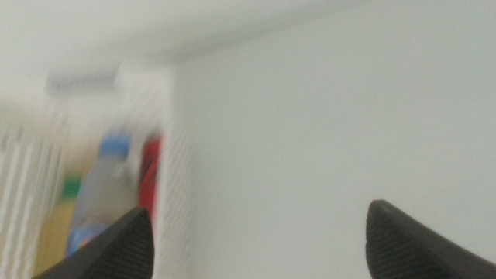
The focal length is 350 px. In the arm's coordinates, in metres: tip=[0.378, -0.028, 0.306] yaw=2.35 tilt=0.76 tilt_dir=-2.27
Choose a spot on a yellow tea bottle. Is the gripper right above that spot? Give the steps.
Yellow tea bottle: at (53, 228)
Where the gripper would land: (283, 262)
Offset right in the image ~ -0.256 m
Offset up in the image ~ 0.048 m
Image right, in the arm's axes = (cos(yaw), sin(yaw)) = (cos(2.35), sin(2.35)) = (-0.703, 0.711)
Image up, in the arm's axes = (-sin(yaw), cos(yaw)) = (-0.711, -0.703)
Move = offset right * image right + offset up * image up = -0.256 * (-0.703, 0.711) + 0.048 * (-0.711, -0.703) = (0.146, -0.216) m
Goal = tip + move = (0.378, -0.028) + (0.146, -0.216) = (0.524, -0.244) m
Length of the move = sqrt(0.146**2 + (-0.216)**2) = 0.261 m
Lined up (within 0.02 m)? 0.261 >= 0.02, so no
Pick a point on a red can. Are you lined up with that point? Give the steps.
Red can: at (151, 174)
Where the gripper would land: (283, 262)
Offset right in the image ~ -0.149 m
Offset up in the image ~ 0.105 m
Image right, in the arm's axes = (cos(yaw), sin(yaw)) = (cos(2.35), sin(2.35)) = (-0.703, 0.711)
Image up, in the arm's axes = (-sin(yaw), cos(yaw)) = (-0.711, -0.703)
Move = offset right * image right + offset up * image up = -0.149 * (-0.703, 0.711) + 0.105 * (-0.711, -0.703) = (0.030, -0.180) m
Goal = tip + move = (0.378, -0.028) + (0.030, -0.180) = (0.408, -0.208) m
Length of the move = sqrt(0.030**2 + (-0.180)**2) = 0.182 m
Lined up (within 0.02 m)? 0.182 >= 0.02, so no
